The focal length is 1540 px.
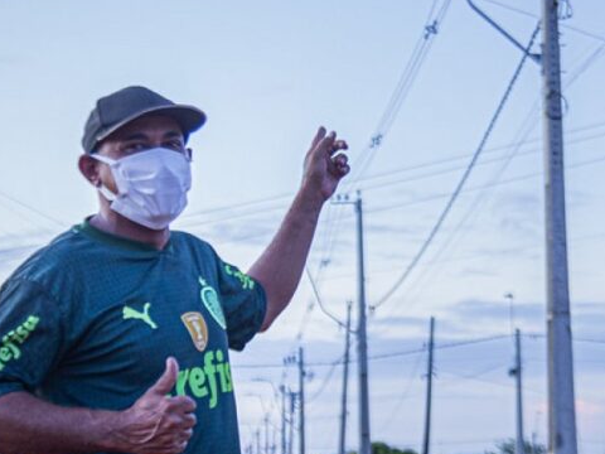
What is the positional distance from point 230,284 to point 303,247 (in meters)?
0.44

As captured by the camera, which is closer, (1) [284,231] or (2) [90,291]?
(2) [90,291]

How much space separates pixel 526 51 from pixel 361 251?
89.8 feet

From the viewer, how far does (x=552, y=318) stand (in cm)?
1850

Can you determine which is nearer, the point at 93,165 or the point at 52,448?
the point at 52,448

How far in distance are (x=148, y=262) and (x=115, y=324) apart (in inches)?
9.9

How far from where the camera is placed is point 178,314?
3.75 metres

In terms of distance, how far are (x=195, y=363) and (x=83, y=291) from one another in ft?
1.05

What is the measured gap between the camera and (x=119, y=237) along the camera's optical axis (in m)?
3.87

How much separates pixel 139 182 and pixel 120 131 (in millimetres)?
175

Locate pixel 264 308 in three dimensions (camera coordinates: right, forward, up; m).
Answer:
(-0.11, 4.45, -0.23)

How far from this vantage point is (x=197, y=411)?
144 inches

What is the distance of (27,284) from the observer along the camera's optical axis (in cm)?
359

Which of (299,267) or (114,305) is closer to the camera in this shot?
(114,305)

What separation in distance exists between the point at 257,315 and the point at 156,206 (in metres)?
0.65

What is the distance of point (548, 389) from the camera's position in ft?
60.4

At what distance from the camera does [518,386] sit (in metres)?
65.3

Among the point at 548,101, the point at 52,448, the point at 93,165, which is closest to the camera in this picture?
the point at 52,448

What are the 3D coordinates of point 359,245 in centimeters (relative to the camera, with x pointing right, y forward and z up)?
(174, 4683, -55)

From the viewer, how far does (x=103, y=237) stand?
3.84 m

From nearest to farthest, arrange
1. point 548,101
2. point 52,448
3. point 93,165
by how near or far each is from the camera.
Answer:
point 52,448 < point 93,165 < point 548,101

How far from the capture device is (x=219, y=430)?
374cm

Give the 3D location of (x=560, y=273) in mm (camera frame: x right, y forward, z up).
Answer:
(3105, 18557, -555)
